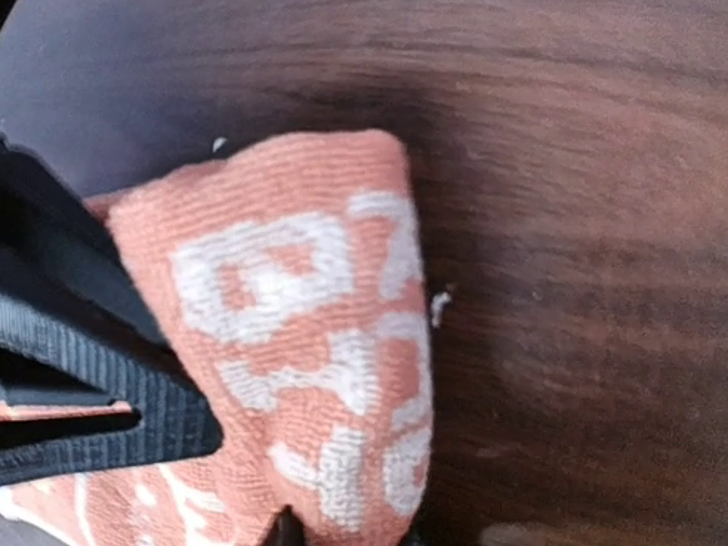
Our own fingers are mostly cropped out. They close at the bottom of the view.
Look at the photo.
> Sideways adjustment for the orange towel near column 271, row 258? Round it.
1cm left to line up with the orange towel near column 271, row 258.
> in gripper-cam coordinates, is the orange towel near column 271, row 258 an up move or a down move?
That's a move up.
